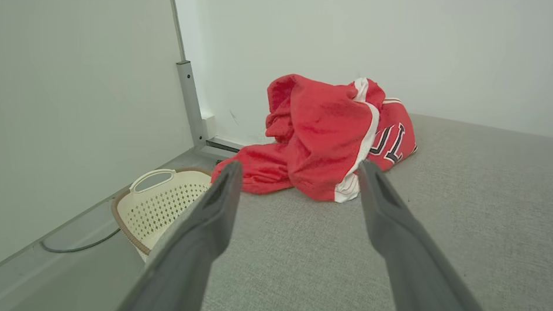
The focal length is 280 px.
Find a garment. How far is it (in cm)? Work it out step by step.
Pixel: (325, 135)
Edges: (312, 199), (319, 81)
Span in pixels = sqrt((319 - 312)^2 + (199 - 81)^2) = 118 px
Physical span: about 14.4 cm
Depth = focal length * physical span / span in pixels = 280 * 14.4 / 118 = 34.2 cm
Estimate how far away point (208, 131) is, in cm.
103.3
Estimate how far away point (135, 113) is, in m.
0.798
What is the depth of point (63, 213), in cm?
68.2
